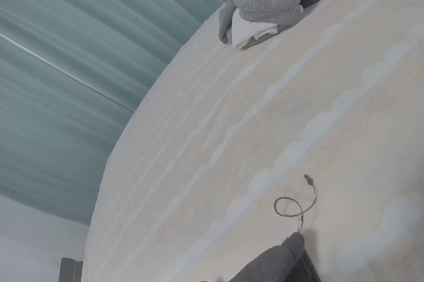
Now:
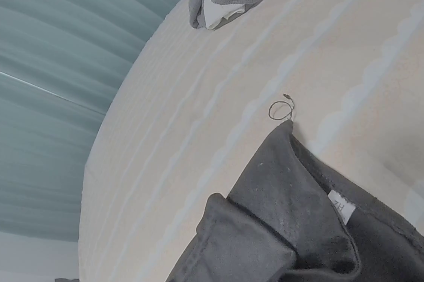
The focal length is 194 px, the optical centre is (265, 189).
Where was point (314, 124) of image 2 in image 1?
[338, 240]
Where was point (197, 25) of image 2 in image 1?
[226, 40]
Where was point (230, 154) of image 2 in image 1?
[228, 234]
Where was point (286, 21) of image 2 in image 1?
[324, 57]
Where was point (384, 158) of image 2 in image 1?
out of view
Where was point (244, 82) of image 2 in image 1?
[260, 136]
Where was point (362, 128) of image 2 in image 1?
[401, 272]
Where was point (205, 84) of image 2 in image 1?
[219, 121]
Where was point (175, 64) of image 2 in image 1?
[196, 82]
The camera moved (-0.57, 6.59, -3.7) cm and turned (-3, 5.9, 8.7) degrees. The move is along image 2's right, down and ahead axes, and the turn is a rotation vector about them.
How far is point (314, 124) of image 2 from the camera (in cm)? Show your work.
Match in image 1: (338, 240)
Lens distortion: small
Corrected for the turn = (338, 240) rotated by (3, -5.9, -8.7) degrees = (321, 218)
Disparity in y = 218 - 124 = 94 px
Pixels from centre = 218 - 189 = 29 px
Depth = (focal length * move down - pixels from centre * move ahead) / disparity = (194 * 6.59 - 29 * (-3.7)) / 94 = (1278.46 - (-107.3)) / 94 = 1385.76 / 94 = 14.7 cm
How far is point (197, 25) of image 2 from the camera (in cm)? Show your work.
Match in image 1: (226, 40)
Lens distortion: too large to triangulate
Depth ~ 34.0 cm
